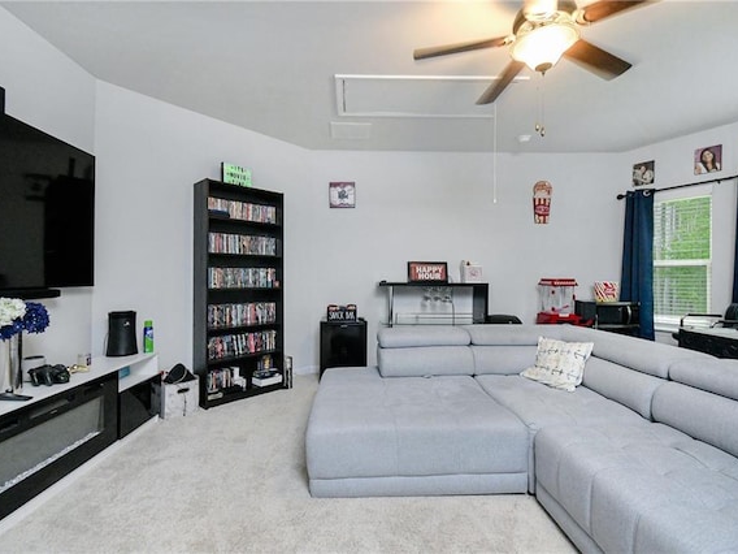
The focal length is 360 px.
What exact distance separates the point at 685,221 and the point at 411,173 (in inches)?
120

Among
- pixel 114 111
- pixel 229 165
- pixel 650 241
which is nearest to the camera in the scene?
pixel 114 111

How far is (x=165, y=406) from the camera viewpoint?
287 centimetres

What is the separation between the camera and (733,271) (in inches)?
144

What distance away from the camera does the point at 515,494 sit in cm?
191

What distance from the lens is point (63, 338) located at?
2.45 meters

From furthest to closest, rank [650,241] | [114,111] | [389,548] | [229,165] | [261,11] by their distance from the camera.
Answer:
[650,241] → [229,165] → [114,111] → [261,11] → [389,548]

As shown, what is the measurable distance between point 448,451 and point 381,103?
2.75 m

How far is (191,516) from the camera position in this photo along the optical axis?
1716mm

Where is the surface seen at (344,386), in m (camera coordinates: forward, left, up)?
(2.46, 0.17, -0.74)

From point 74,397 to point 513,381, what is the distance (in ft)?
9.10

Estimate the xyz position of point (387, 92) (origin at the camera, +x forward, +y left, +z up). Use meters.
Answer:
(2.99, -0.15, 1.51)

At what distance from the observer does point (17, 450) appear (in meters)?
1.72

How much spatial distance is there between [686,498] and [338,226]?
3728mm

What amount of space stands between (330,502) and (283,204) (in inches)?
114

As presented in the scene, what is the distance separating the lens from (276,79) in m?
2.77

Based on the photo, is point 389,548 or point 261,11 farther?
point 261,11

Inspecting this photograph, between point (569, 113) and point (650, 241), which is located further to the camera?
point (650, 241)

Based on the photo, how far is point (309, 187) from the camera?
435 cm

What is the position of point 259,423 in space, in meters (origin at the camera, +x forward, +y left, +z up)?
(2.81, 0.86, -1.14)

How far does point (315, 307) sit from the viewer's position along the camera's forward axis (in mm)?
4373

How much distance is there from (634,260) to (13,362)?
18.2 feet
